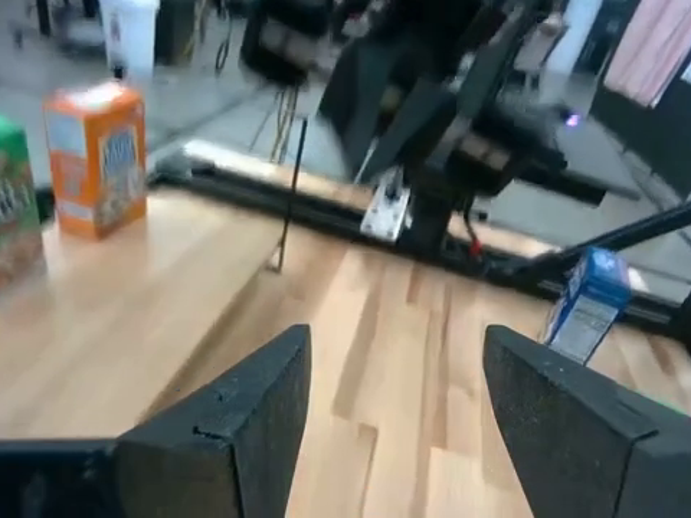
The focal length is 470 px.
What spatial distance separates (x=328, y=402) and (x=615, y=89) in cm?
612.9

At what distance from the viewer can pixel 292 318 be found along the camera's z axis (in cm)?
47.0

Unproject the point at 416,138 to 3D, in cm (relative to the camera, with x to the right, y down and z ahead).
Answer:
(4.0, -6.7, 26.1)

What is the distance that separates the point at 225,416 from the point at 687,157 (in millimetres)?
4613

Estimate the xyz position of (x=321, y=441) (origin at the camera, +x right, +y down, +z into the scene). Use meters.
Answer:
(-0.018, 0.141, 0.359)

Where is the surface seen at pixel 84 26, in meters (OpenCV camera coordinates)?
(-2.200, -1.958, 3.962)

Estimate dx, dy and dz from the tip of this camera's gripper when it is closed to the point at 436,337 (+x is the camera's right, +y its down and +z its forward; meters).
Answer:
(0.084, 0.063, 0.384)

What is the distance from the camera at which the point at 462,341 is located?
1.632 ft

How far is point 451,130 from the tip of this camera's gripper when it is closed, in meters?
0.198

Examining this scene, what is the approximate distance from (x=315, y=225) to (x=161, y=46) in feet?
13.368

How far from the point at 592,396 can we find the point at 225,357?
37.5 cm

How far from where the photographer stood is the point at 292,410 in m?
0.086

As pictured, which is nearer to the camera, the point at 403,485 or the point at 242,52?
the point at 242,52

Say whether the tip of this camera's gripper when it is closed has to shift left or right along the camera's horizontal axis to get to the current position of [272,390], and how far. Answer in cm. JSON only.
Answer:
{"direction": "left", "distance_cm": 2.4}

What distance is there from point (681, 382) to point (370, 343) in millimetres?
369

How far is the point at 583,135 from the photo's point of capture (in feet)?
3.904

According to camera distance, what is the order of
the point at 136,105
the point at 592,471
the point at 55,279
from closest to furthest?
the point at 592,471 → the point at 55,279 → the point at 136,105

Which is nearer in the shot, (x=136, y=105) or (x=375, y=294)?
(x=136, y=105)

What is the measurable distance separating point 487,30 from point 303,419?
24.7 centimetres

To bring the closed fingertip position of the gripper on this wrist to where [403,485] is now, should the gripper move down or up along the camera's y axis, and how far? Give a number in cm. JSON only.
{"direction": "down", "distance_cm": 14.7}

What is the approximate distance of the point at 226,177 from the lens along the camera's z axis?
0.669 metres

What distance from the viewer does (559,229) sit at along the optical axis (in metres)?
3.006

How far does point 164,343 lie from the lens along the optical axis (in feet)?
1.150

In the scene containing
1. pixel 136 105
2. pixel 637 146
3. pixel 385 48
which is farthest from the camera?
pixel 637 146

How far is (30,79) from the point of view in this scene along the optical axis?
313.2cm

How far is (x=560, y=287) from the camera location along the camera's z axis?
0.591 m
